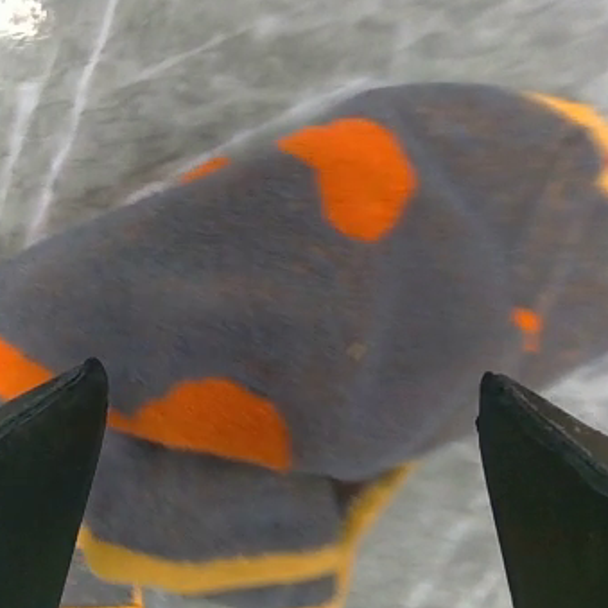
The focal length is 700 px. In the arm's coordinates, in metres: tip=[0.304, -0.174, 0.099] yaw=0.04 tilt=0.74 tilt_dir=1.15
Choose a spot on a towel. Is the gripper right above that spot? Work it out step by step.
Towel: pixel (295, 314)
Spot straight below the gripper: (243, 340)
Error right in the picture: about 0.014 m
Error up in the picture: about 0.005 m
Picture right, in the arm's axes = (cos(yaw), sin(yaw)) = (cos(0.04), sin(0.04)) = (0.999, 0.040)
Picture up, in the arm's axes = (-sin(yaw), cos(yaw)) = (-0.040, 0.999)
Move = error right * picture right + error up * picture up = 0.014 * (0.999, 0.040) + 0.005 * (-0.040, 0.999) = (0.014, 0.006) m
Goal = tip + move = (0.304, -0.174) + (0.014, 0.006) = (0.318, -0.168) m
Distance to move = sqrt(0.014^2 + 0.006^2) = 0.015 m
Lined up (within 0.02 m)? 0.015 < 0.02, so yes
